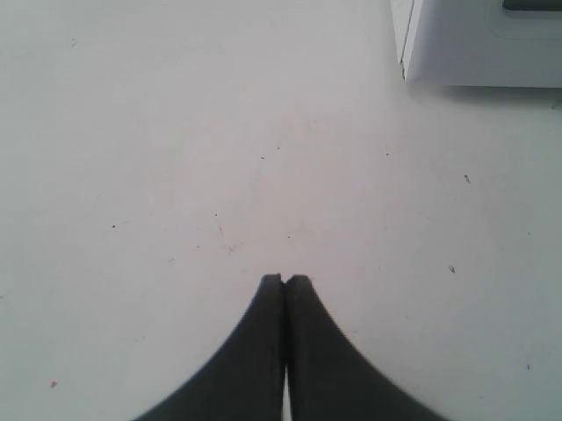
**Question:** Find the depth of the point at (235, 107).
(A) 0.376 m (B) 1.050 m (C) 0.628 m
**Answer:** A

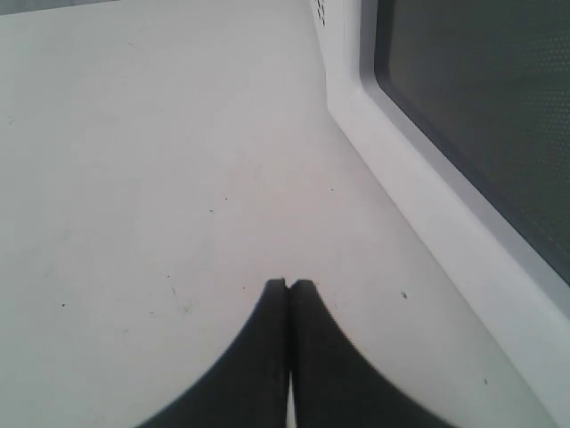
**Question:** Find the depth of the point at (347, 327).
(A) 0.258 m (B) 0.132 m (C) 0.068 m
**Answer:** A

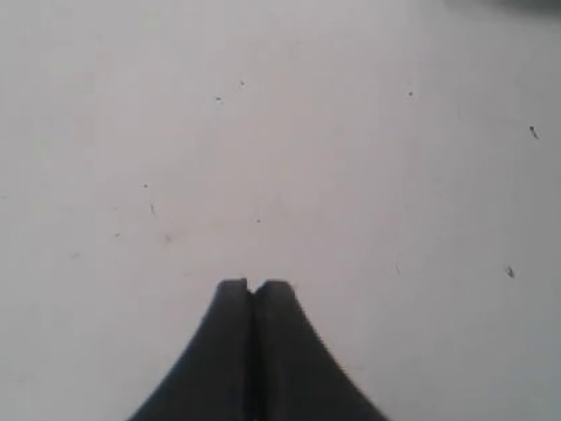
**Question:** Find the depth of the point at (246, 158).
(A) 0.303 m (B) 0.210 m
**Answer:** A

